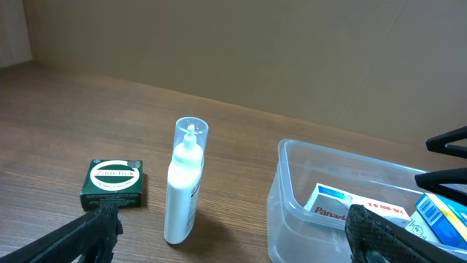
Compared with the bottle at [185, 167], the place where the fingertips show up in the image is lower.
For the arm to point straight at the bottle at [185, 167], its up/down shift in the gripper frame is 0.049m down.
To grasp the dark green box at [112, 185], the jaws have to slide left.
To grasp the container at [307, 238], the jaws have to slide right.
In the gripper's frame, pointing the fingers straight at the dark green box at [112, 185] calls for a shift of 0.141m to the left and 0.105m down.
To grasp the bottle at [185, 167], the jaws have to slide left.
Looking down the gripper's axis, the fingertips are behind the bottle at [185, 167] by 0.105m.
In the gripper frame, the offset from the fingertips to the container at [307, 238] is 0.068m to the right, 0.110m down and 0.081m forward.
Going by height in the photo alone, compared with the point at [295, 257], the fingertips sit higher.
